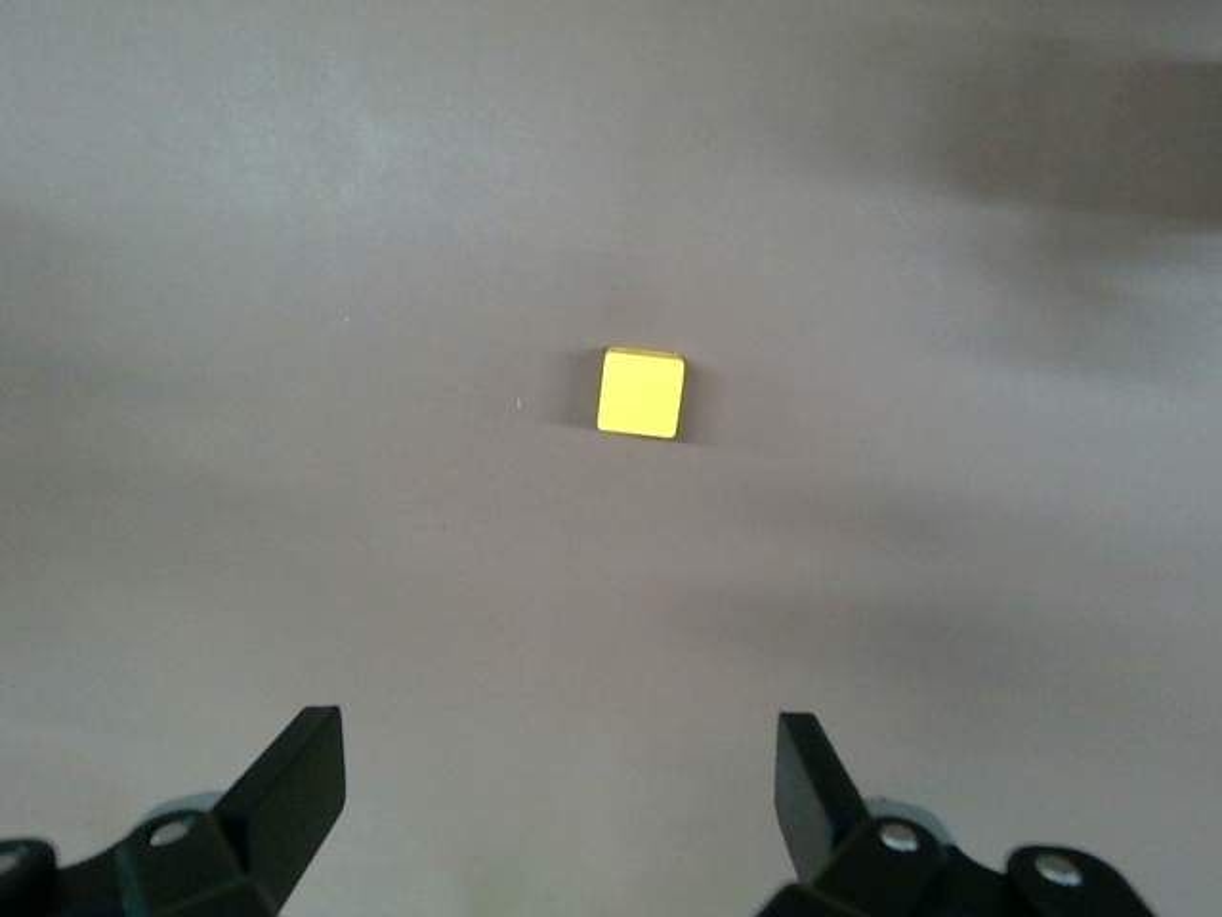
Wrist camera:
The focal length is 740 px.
Wider than 12 cm? I mean the yellow block. True or false? -> False.
I want to know how far the yellow block is from the camera. A rough figure will do. -> 46 cm.
